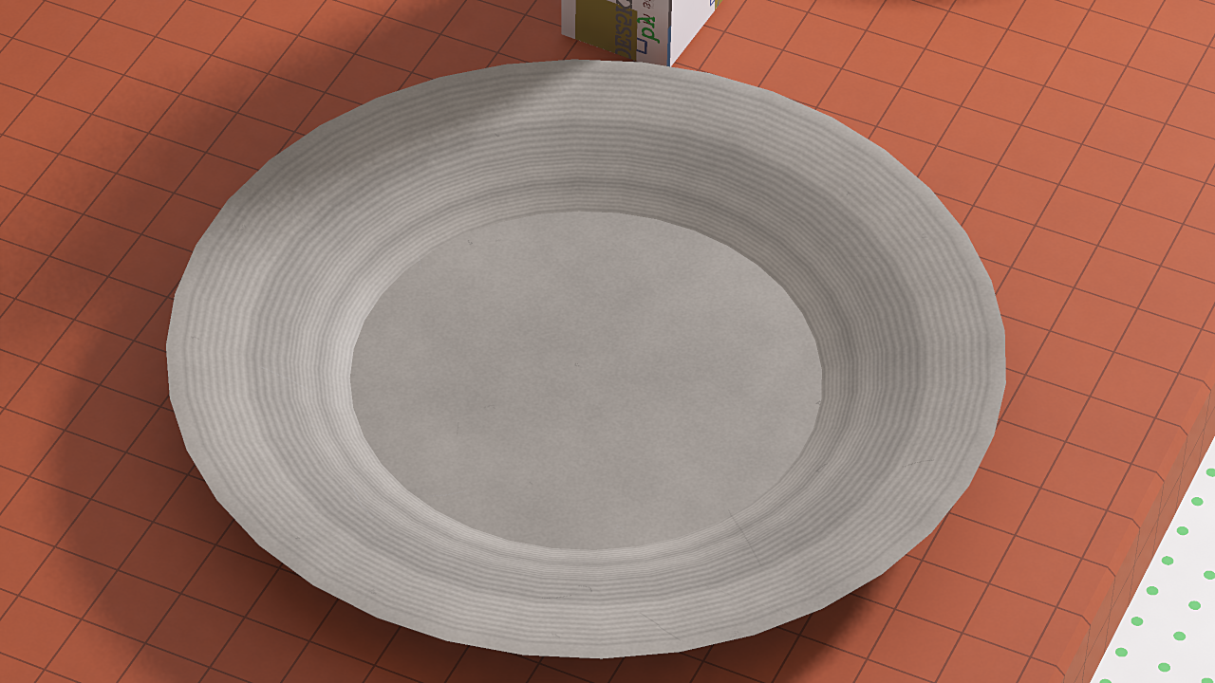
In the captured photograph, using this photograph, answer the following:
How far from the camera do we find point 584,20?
3.370 ft

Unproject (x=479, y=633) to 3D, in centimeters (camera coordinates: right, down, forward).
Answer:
(-2.6, 6.0, 88.1)

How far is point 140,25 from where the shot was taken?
1036 mm

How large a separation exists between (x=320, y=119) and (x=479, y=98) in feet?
0.135

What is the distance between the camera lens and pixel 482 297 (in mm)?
966

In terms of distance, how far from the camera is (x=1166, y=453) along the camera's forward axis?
94.0 centimetres

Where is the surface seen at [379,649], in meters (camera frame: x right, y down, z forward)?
(-0.048, 0.065, 0.898)

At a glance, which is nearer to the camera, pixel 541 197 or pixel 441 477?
pixel 441 477

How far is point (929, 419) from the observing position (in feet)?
3.047

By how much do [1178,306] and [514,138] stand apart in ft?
0.516

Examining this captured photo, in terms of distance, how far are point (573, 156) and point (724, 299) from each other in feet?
0.176

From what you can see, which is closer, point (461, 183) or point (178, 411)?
point (178, 411)

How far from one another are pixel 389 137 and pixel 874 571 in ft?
0.562

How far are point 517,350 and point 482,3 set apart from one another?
4.84 inches

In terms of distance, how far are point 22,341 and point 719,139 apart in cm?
16.7

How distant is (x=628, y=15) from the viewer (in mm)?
1019

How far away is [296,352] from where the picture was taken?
946 millimetres

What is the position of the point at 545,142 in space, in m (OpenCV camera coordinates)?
(-0.014, -0.046, 0.992)

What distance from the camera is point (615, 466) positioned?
93.0cm

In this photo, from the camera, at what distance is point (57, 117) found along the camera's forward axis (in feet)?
3.321
